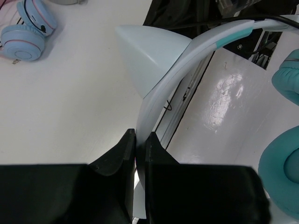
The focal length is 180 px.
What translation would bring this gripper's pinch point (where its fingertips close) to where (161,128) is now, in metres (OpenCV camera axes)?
(0.035, 0.019, 0.278)

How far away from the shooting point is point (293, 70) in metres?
0.13

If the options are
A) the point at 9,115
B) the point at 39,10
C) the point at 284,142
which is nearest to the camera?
the point at 284,142

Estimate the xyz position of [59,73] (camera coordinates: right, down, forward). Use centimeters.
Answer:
(-22.1, -9.7, 44.6)

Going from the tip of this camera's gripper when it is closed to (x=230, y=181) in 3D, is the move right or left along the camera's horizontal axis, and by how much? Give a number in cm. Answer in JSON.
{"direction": "right", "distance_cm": 2.0}

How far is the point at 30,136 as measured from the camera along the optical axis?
0.42 m

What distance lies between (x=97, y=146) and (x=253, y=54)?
1.426 ft

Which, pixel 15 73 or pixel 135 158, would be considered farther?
pixel 15 73

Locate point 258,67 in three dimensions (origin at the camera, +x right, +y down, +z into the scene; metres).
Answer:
(0.265, -0.113, 0.441)

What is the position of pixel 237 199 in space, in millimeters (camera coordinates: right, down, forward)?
(15, 14, 30)

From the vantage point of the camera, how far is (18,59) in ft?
1.39

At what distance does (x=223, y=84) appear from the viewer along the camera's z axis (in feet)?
1.43

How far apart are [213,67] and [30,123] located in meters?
0.46

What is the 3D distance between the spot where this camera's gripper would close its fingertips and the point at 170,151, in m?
0.28

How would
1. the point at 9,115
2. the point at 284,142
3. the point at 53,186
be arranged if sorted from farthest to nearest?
the point at 9,115 → the point at 284,142 → the point at 53,186

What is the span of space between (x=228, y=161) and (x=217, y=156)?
26 millimetres

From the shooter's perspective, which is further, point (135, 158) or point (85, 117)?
point (85, 117)

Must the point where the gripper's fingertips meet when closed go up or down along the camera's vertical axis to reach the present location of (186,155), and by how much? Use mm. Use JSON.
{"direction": "down", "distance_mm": 78}

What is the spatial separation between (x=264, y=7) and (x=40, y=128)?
55.0 cm

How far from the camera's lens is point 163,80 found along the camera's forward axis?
0.11 metres

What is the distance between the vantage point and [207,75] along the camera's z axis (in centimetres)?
43.9

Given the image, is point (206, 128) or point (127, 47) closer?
point (127, 47)

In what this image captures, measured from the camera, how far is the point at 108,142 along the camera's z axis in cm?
42.1

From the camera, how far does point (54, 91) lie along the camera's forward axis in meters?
0.44

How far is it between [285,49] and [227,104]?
206 millimetres

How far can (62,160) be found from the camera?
1.362 feet

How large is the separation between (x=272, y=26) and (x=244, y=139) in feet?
1.16
